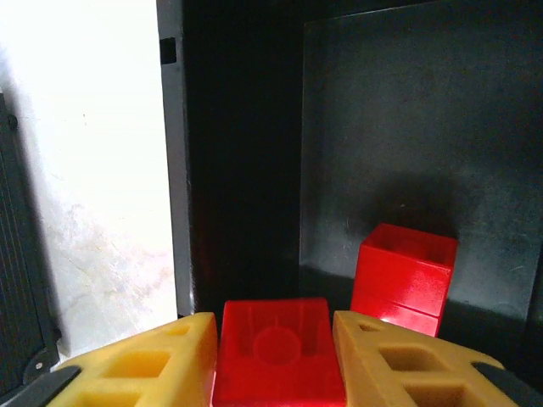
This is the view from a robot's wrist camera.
gap fingertips the red lego located at (277, 370):
0.015 metres
